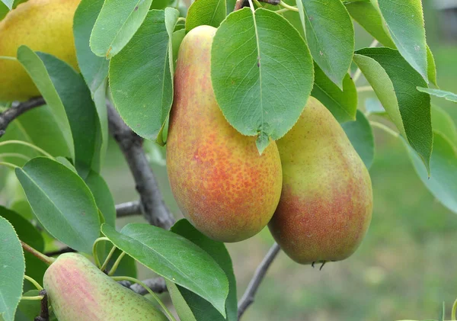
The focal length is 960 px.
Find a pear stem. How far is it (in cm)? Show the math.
Pixel: (37, 254)
Opposite edges: (20, 243), (53, 262)
Size in pixels = sqrt((53 - 20)^2 + (262 - 243)^2) = 38 px
Physical size: about 2.1 cm
Distance = focal length * physical size / size in pixels = 960 * 2.1 / 38 = 53.1 cm
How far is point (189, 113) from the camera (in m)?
0.487
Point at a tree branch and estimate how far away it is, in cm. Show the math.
Pixel: (140, 171)
Opposite edges: (108, 101), (166, 228)
Size in pixels = sqrt((166 - 108)^2 + (228 - 101)^2) = 140 px
Physical size: about 10.2 cm
Distance = focal length * physical size / size in pixels = 960 * 10.2 / 140 = 69.9 cm
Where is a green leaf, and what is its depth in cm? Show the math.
Pixel: (260, 73)
Opposite edges: (247, 8), (261, 151)
Size in pixels = sqrt((261 - 247)^2 + (151 - 8)^2) = 144 px
Physical size: about 7.1 cm
Distance = focal length * physical size / size in pixels = 960 * 7.1 / 144 = 47.3 cm
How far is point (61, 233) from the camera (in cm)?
53.5
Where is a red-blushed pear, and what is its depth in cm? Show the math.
Pixel: (215, 154)
Opposite edges: (185, 36), (241, 239)
Size in pixels = sqrt((241 - 185)^2 + (239 - 36)^2) = 211 px
Physical size: about 10.7 cm
Distance = focal length * physical size / size in pixels = 960 * 10.7 / 211 = 48.7 cm
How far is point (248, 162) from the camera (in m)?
0.482
